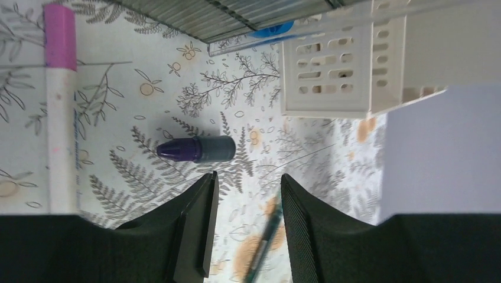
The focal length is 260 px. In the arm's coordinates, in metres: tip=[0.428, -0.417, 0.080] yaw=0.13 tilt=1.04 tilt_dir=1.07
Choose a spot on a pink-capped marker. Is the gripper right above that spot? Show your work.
Pink-capped marker: pixel (58, 15)
Going straight down, the gripper lands at: (200, 164)
Offset right in the picture ≈ -0.077 m
Offset up in the picture ≈ 0.086 m
Picture right, in the arm's axes = (cos(yaw), sin(yaw)) = (cos(0.13), sin(0.13)) = (0.992, 0.130)
Picture up, in the arm's axes = (-sin(yaw), cos(yaw)) = (-0.130, 0.992)
Move = offset right · picture right + offset up · picture up = -0.077 · (0.992, 0.130) + 0.086 · (-0.130, 0.992) = (-0.088, 0.075) m
New position = tip + move = (0.428, -0.417) + (-0.088, 0.075) = (0.340, -0.342) m
Length of the move = √((-0.088)² + 0.075²) = 0.116 m
Lined up (within 0.02 m)? 0.116 ≥ 0.02, so no
